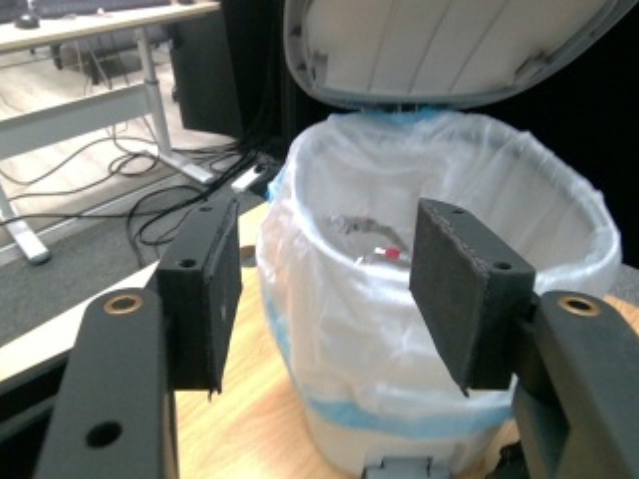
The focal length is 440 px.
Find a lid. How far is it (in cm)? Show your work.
Location: (380, 54)
Opposite edges: (286, 53), (580, 53)
Size in pixels = 580 - 286 = 294 px
Physical size ≈ 19.2 cm
Distance from the camera = focal length · physical size / size in pixels = 440 · 19.2 / 294 = 28.7 cm
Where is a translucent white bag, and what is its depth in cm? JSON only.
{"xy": [372, 160], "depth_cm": 35.2}
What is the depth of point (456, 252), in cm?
9.0
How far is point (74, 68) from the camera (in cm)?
328.7
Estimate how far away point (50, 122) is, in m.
1.739
